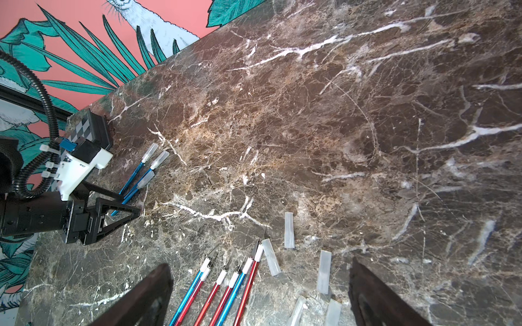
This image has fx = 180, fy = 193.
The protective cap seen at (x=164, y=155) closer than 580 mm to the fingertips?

yep

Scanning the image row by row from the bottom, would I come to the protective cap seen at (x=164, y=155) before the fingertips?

nope

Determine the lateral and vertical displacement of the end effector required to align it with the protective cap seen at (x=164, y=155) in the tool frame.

left: 194 mm, down: 57 mm

